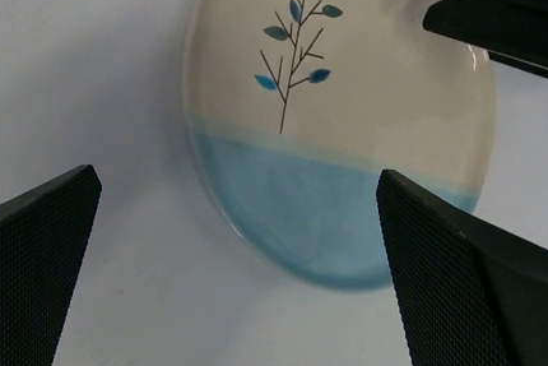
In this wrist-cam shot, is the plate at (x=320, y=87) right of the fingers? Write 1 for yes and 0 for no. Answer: 1
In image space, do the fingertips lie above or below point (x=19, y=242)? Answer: above
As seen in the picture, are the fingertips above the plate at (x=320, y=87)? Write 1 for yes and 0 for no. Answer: 0
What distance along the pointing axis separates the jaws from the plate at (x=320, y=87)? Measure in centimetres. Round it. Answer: 9 centimetres
